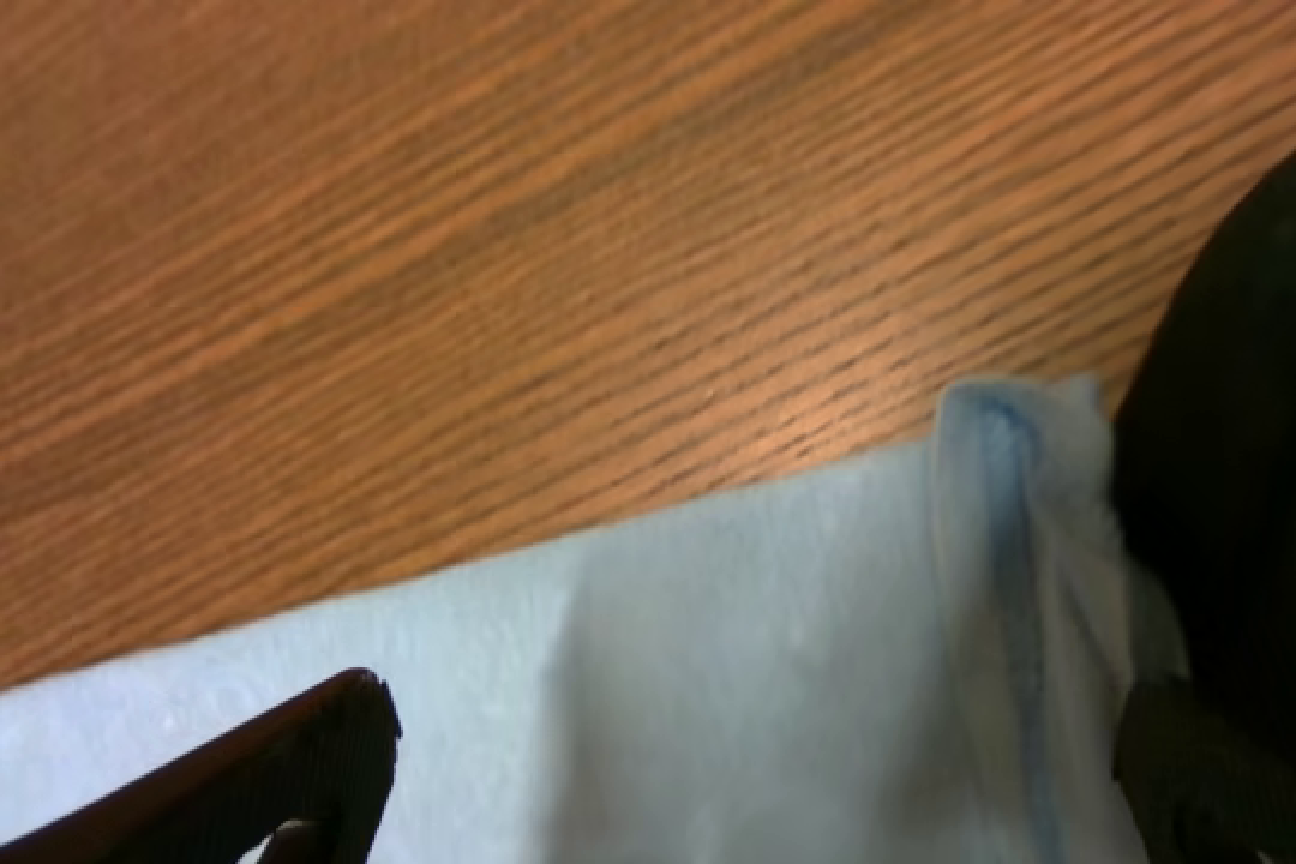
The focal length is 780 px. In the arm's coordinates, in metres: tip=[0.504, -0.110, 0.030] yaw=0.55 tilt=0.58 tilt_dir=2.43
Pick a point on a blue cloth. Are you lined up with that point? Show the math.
Blue cloth: pixel (802, 670)
Spot straight below the gripper: (797, 663)
Offset right in the picture ~ 0.000 m
Offset up in the picture ~ -0.001 m
Picture right, in the arm's axes = (cos(yaw), sin(yaw)) = (cos(0.55), sin(0.55)) = (0.853, 0.523)
Picture up, in the arm's axes = (-sin(yaw), cos(yaw)) = (-0.523, 0.853)
Move = offset right * picture right + offset up * picture up = 0.000 * (0.853, 0.523) + (-0.001) * (-0.523, 0.853) = (0.001, -0.001) m
Target = tip + move = (0.504, -0.110) + (0.001, -0.001) = (0.505, -0.111) m
Length of the move = sqrt(0.001**2 + (-0.001)**2) = 0.001 m
Lined up (within 0.02 m)? 0.001 < 0.02, so yes
